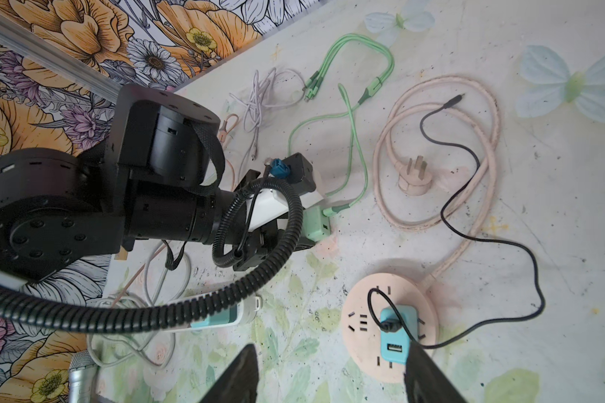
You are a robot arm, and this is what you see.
Prompt: How wide does the plug @ (415,177) measure? A rough figure will do.
Response: 35 millimeters

Prompt: Let me know the depth of the plug @ (415,177). A rough figure will do.
Response: 279 millimeters

